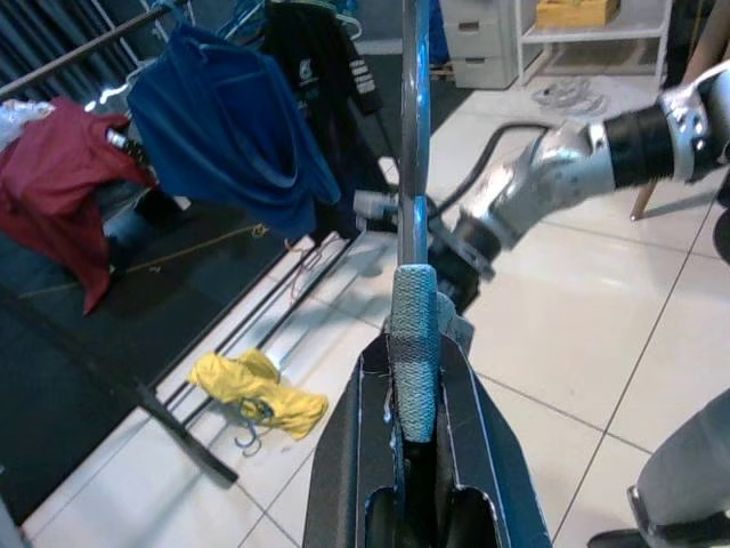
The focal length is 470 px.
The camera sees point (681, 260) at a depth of 103.9 centimeters.
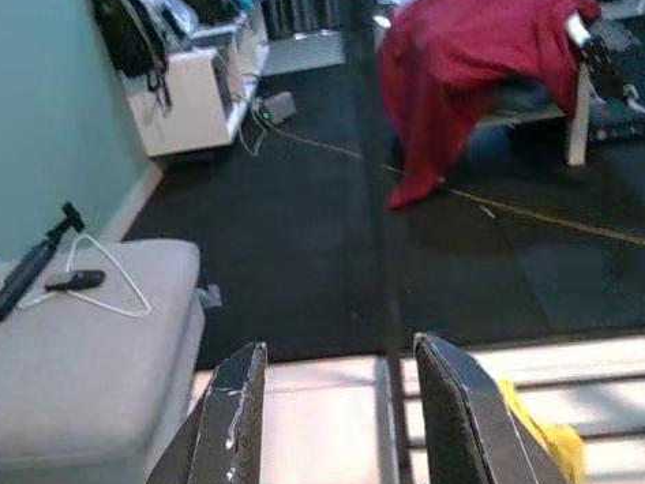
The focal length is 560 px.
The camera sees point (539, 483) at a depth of 7.1 centimeters.
